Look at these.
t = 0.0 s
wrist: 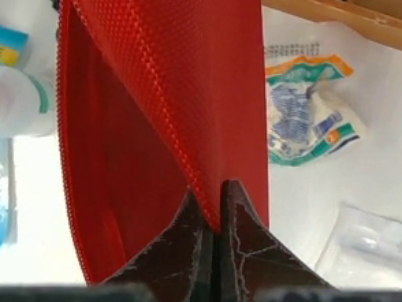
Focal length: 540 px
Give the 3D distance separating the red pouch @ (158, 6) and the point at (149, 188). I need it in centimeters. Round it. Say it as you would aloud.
Six centimetres.
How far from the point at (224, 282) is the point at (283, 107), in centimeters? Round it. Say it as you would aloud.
Twenty-nine centimetres.
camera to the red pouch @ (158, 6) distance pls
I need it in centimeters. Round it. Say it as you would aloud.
Nine centimetres.
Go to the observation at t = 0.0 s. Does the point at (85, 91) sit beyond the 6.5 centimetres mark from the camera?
Yes.
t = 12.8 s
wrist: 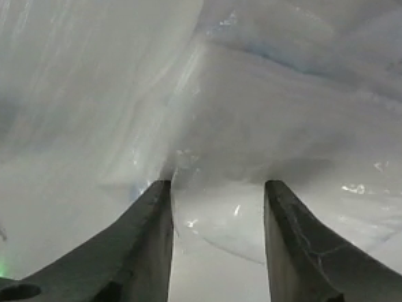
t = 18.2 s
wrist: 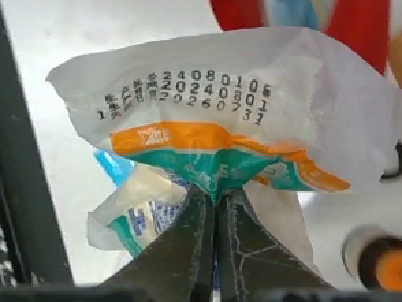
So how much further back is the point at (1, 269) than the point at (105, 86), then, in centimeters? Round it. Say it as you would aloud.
Thirty-three centimetres.
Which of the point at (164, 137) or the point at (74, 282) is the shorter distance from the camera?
The point at (164, 137).
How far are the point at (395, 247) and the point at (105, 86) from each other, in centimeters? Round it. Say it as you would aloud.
Twenty-nine centimetres.
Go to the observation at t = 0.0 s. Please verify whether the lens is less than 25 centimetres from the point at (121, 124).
Yes.
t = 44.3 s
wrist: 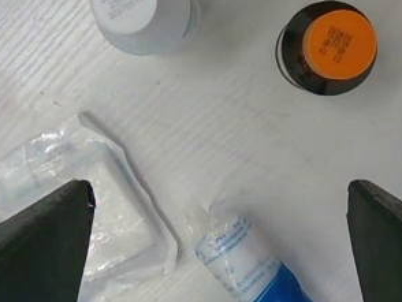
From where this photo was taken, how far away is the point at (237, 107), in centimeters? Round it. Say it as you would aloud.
Thirty-two centimetres.
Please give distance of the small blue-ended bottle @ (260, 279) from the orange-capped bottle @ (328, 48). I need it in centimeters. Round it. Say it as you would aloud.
Fourteen centimetres.
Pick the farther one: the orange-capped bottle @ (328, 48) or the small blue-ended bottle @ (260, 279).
The small blue-ended bottle.
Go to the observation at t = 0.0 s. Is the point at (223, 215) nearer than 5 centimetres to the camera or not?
No.
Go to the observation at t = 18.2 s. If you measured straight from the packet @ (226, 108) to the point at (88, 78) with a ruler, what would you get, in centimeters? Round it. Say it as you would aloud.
Three centimetres.
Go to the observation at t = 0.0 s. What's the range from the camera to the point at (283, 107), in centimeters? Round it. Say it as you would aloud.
Thirty-six centimetres.
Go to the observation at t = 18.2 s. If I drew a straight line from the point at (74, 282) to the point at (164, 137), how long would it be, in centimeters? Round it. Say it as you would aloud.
Thirty-six centimetres.
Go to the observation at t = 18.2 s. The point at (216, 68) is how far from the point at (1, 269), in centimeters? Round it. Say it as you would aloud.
Thirty-nine centimetres.
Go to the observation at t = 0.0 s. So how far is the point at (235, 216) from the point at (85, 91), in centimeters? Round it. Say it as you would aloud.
Five centimetres.
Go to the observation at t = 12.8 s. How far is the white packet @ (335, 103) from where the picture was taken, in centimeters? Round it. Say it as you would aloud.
Thirteen centimetres.
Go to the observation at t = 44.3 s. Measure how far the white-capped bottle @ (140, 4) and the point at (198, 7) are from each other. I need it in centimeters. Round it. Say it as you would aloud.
Ten centimetres.
